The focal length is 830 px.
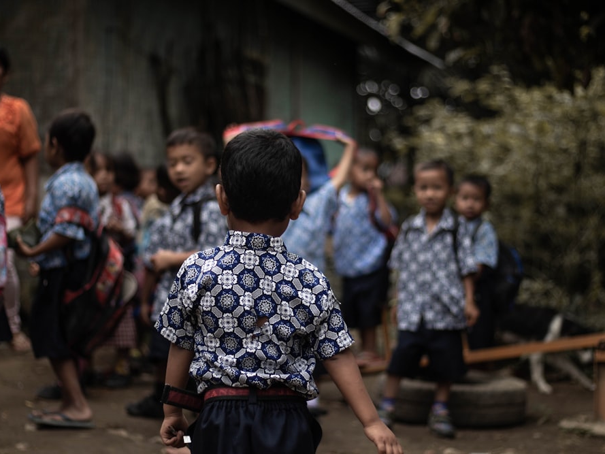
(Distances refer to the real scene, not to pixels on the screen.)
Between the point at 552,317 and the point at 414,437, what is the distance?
7.60 feet

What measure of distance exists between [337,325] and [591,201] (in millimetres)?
5953

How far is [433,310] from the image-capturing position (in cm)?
504

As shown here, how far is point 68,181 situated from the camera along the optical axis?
4.28 m

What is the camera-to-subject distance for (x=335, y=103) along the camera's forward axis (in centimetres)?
1311

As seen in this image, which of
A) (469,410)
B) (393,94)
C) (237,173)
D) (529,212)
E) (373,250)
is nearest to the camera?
(237,173)

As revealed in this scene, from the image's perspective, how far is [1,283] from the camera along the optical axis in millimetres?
4055

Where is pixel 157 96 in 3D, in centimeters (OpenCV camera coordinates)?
(-149, -133, 849)

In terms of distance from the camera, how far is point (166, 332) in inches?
96.3

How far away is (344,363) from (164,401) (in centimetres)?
54

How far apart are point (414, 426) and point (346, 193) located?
2434 millimetres

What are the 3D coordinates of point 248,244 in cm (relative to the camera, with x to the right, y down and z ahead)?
(-16, 5, 243)

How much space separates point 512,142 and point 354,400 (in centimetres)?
622

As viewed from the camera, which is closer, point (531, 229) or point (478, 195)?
point (478, 195)

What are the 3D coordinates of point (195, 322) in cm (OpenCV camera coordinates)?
(-32, 28, 247)

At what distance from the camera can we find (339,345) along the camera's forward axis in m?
2.43

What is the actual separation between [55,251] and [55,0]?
11.8 ft

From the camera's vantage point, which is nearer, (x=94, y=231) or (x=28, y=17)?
(x=94, y=231)

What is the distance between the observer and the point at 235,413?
2364 mm

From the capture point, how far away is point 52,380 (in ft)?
19.2

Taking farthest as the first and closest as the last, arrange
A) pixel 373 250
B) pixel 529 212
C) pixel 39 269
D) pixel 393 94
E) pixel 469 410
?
pixel 393 94 → pixel 529 212 → pixel 373 250 → pixel 469 410 → pixel 39 269

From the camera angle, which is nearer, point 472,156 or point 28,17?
point 28,17

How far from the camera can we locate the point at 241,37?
32.6 feet
